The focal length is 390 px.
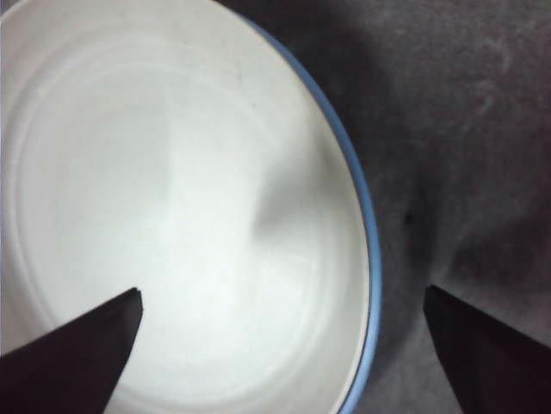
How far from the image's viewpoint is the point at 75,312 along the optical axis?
20.0 cm

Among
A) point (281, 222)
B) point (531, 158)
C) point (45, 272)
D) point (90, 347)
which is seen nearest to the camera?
point (90, 347)

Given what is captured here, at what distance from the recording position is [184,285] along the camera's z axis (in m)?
0.18

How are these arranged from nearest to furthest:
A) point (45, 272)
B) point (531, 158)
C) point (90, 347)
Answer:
1. point (90, 347)
2. point (531, 158)
3. point (45, 272)

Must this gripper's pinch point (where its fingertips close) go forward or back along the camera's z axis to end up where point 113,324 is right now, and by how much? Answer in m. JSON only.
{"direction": "back", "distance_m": 0.019}

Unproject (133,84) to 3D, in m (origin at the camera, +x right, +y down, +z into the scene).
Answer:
(-0.063, -0.051, 0.166)

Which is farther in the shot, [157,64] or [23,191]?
[23,191]

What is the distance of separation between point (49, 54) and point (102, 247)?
8.9cm

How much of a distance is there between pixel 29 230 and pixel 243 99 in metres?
0.14

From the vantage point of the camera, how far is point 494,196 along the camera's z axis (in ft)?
0.41

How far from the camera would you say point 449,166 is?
129 millimetres

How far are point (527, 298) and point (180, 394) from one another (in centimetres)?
15.4

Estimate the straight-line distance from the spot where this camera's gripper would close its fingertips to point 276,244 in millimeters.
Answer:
33

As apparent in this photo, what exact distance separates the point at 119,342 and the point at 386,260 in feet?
0.30

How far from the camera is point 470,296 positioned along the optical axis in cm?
13.1

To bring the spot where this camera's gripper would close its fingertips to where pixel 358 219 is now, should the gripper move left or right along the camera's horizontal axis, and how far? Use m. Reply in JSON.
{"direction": "right", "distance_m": 0.023}

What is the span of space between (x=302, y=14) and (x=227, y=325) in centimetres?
12.9

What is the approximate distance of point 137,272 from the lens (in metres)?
0.19

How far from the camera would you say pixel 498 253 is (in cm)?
12.6

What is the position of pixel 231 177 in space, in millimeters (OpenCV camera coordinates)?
(-21, -12, 160)

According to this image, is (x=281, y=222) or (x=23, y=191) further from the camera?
(x=23, y=191)

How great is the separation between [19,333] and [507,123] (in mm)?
239

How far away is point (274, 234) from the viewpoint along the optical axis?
0.502 feet

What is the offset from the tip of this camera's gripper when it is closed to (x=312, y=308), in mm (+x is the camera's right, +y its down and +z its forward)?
(10, 9, 23)

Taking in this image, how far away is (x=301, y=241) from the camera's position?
146 millimetres

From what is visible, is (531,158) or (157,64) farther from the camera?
(157,64)

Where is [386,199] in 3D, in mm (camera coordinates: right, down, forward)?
(37, -2, 139)
